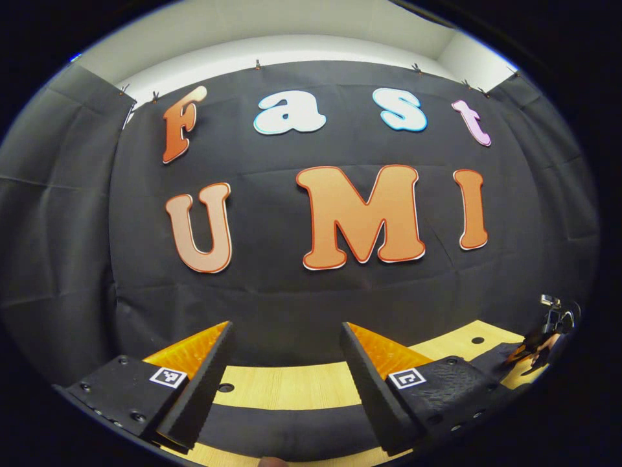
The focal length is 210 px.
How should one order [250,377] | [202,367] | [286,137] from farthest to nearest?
1. [286,137]
2. [250,377]
3. [202,367]

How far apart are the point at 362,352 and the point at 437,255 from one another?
22.92 inches

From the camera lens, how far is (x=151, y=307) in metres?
0.602

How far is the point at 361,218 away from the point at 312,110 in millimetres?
506

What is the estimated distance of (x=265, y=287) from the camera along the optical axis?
626mm

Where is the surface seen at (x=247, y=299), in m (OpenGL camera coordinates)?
(-0.204, -0.248, -0.626)

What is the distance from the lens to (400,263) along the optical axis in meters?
0.587

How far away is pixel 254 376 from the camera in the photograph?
505 millimetres

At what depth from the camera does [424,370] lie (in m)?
0.062

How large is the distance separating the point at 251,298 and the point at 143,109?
1391 millimetres

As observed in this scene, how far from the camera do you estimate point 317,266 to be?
61.6 cm

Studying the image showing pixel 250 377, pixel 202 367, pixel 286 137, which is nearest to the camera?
pixel 202 367

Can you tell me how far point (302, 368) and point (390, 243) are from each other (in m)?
0.548

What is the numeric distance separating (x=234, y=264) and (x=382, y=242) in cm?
47.6

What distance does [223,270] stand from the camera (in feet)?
2.106

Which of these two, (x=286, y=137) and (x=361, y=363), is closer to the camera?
(x=361, y=363)

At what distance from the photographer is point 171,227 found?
659 millimetres

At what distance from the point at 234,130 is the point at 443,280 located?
943mm

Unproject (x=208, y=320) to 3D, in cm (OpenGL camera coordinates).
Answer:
(-36.2, -35.8, -62.5)

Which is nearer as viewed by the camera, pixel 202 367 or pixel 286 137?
pixel 202 367

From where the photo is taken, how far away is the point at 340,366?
22.10 inches

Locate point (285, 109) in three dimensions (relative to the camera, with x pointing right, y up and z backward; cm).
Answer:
(-8.5, 55.4, -67.6)
